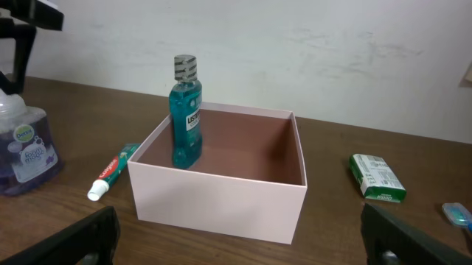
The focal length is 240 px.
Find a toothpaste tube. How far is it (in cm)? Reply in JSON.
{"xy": [107, 179], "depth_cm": 33.8}
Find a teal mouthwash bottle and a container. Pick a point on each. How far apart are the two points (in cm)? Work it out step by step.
Teal mouthwash bottle: at (186, 93), depth ≈ 33.3 cm
Container: at (237, 195), depth ≈ 25.2 cm
Gap across the image ≈ 14.0 cm
Depth gap = 33.3 - 25.2 = 8.1 cm
Straight-line distance = √(gap across the image² + depth gap²) = √(14.0² + 8.1²) = 16.2 cm
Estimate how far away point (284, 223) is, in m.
0.266
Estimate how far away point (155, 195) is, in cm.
26.9
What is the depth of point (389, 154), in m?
0.486
